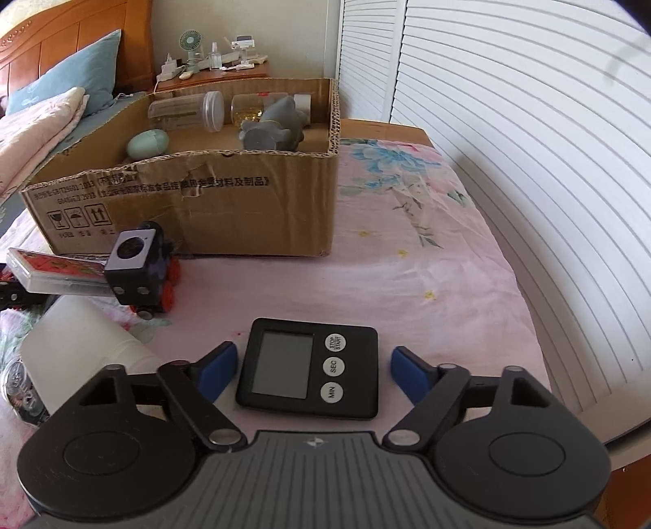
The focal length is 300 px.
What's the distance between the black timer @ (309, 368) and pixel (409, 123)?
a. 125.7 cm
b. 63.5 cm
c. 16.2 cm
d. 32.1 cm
b. 63.5 cm

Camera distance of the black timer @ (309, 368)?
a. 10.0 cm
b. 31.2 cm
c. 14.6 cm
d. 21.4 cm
c. 14.6 cm

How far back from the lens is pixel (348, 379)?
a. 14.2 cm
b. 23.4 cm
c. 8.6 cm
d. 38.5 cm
a. 14.2 cm

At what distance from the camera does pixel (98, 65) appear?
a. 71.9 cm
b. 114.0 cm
a. 71.9 cm

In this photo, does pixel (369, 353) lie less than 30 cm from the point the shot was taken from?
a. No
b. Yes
b. Yes

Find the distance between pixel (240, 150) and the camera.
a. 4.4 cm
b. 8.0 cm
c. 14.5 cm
c. 14.5 cm

